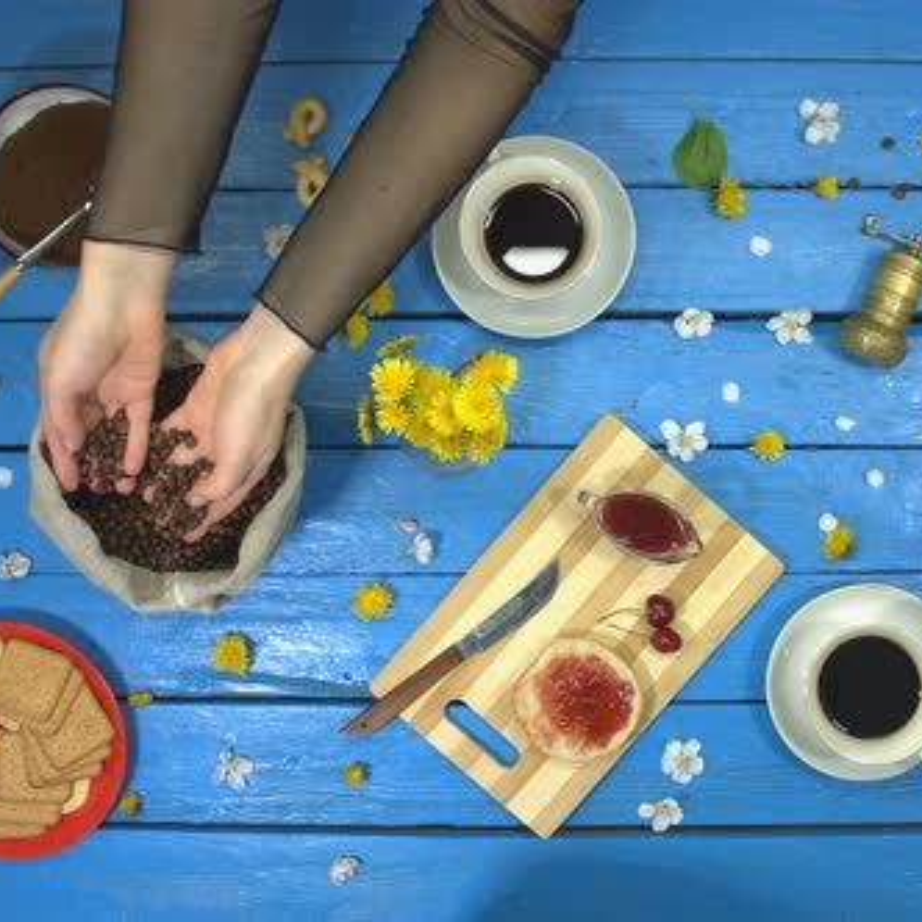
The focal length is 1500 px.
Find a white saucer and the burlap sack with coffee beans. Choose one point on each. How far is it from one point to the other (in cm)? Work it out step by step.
White saucer: at (559, 304), depth ≈ 110.1 cm
Burlap sack with coffee beans: at (170, 581), depth ≈ 100.0 cm
Offset across the image ≈ 32.2 cm
Depth offset = 110.1 - 100.0 = 10.1 cm
Total distance = √(offset across the image² + depth offset²) = √(32.2² + 10.1²) = 33.7 cm
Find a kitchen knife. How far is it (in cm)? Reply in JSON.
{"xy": [459, 651], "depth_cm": 107.9}
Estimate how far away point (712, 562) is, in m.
1.117
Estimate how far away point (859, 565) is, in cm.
113.8
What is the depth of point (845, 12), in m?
1.163
